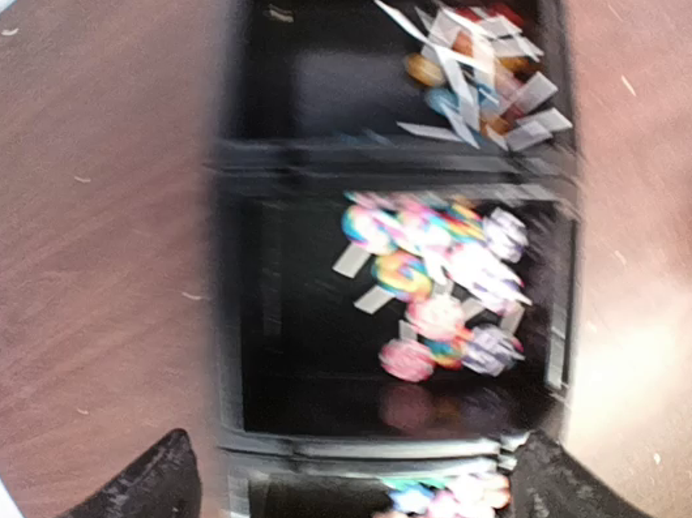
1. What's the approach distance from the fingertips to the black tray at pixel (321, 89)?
The black tray at pixel (321, 89) is 20 centimetres ahead.
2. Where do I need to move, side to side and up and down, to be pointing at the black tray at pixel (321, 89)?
Translate 2 centimetres to the left and 6 centimetres up.
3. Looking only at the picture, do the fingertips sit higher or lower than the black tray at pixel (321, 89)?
The fingertips are lower in the picture.
